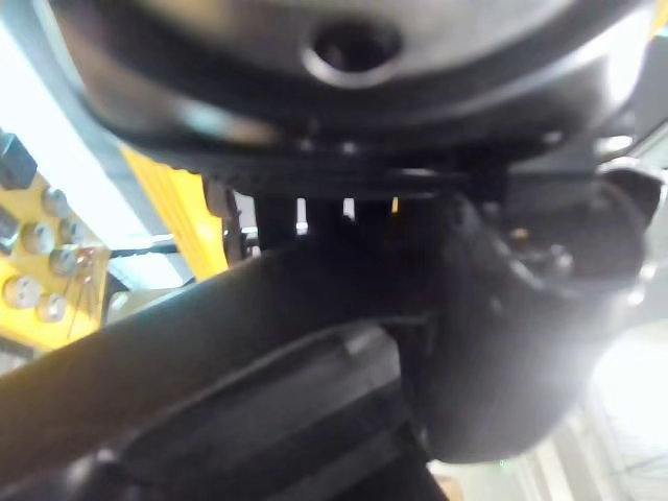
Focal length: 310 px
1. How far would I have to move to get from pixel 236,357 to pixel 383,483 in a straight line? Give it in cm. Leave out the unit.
4.9
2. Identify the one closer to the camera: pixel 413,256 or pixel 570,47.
pixel 570,47
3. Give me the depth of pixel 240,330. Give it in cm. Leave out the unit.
7.1
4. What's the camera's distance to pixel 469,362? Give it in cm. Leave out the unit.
6.8
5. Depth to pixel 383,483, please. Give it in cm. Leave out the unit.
7.9
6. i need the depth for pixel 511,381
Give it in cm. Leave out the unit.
6.4
